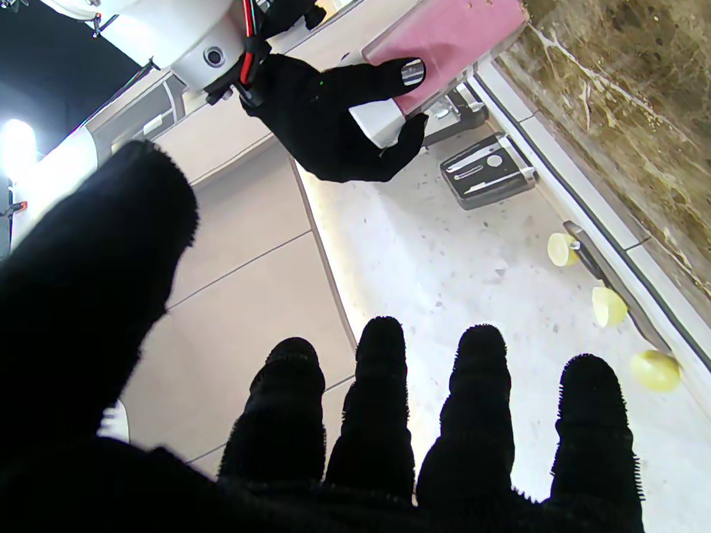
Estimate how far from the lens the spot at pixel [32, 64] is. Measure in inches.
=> The camera is separated from the spot at pixel [32, 64] by 86.1 inches.
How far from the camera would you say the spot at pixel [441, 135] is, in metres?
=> The camera is separated from the spot at pixel [441, 135] by 0.630 metres.
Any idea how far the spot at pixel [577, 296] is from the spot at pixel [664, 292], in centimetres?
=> The distance separating the spot at pixel [577, 296] and the spot at pixel [664, 292] is roughly 8.6 centimetres.
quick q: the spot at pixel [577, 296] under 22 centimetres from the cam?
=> no
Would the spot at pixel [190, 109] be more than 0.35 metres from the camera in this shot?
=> yes
